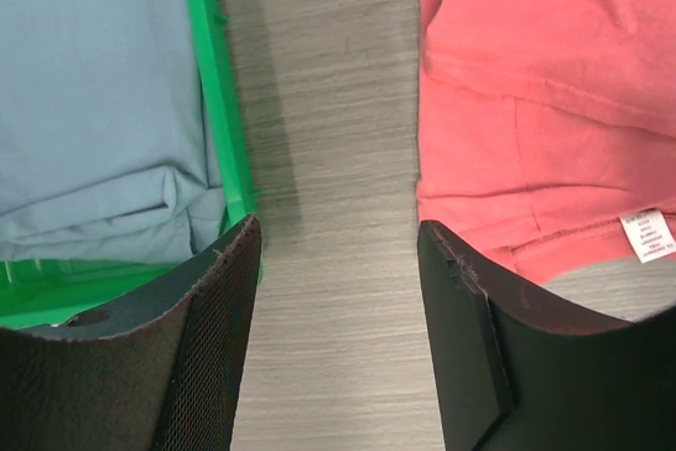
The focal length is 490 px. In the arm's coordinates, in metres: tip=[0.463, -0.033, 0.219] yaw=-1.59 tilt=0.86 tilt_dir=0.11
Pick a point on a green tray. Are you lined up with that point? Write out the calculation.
Green tray: pixel (32, 291)
Where the gripper would land, going straight down: (387, 185)
Offset right in the image ≈ -0.272 m
Offset up in the image ≈ -0.084 m
Image right, in the arm's axes = (cos(yaw), sin(yaw)) = (cos(-1.59), sin(-1.59)) = (-0.019, -1.000)
Image up, in the arm's axes = (-sin(yaw), cos(yaw)) = (1.000, -0.019)
Move = offset right × image right + offset up × image up = -0.272 × (-0.019, -1.000) + (-0.084) × (1.000, -0.019) = (-0.079, 0.274) m
Target = tip + move = (0.463, -0.033) + (-0.079, 0.274) = (0.384, 0.241) m
Distance to move = √((-0.079)² + 0.274²) = 0.285 m
Lined up (within 0.02 m)? 0.285 ≥ 0.02, so no
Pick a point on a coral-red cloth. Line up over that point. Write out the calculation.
Coral-red cloth: pixel (585, 72)
Where the gripper would land, going straight down: (387, 185)
Offset right in the image ≈ 0.125 m
Offset up in the image ≈ 0.073 m
Image right, in the arm's axes = (cos(yaw), sin(yaw)) = (cos(-1.59), sin(-1.59)) = (-0.019, -1.000)
Image up, in the arm's axes = (-sin(yaw), cos(yaw)) = (1.000, -0.019)
Move = offset right × image right + offset up × image up = 0.125 × (-0.019, -1.000) + 0.073 × (1.000, -0.019) = (0.071, -0.126) m
Target = tip + move = (0.463, -0.033) + (0.071, -0.126) = (0.534, -0.159) m
Distance to move = √(0.071² + (-0.126)²) = 0.145 m
Lined up to begin with (within 0.02 m)? 0.145 ≥ 0.02, so no
